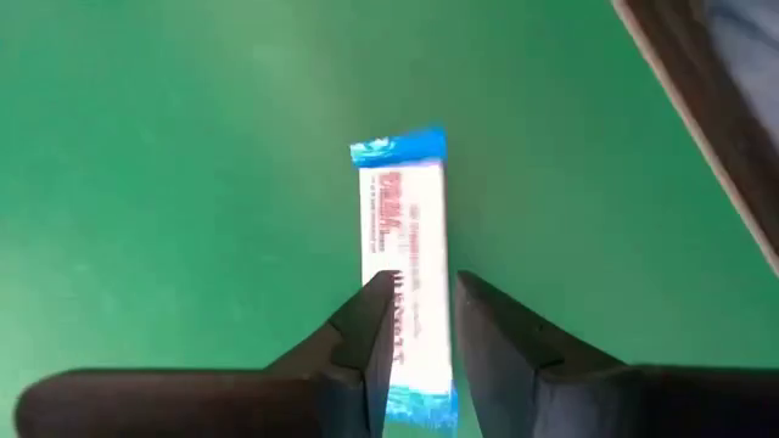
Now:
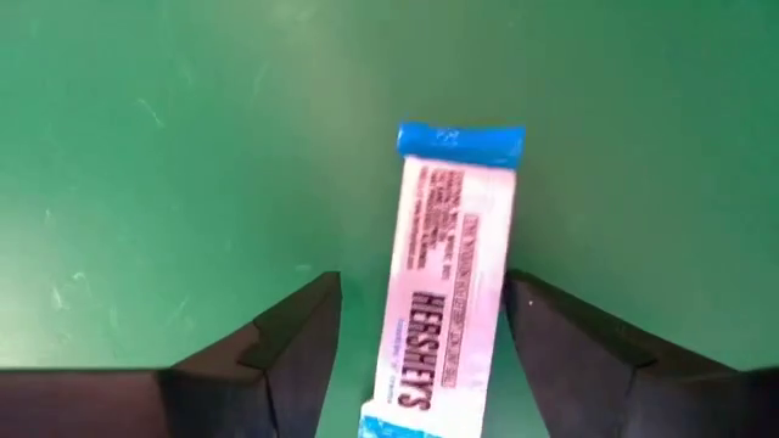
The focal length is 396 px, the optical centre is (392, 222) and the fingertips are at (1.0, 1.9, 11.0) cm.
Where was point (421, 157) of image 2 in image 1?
[371, 167]
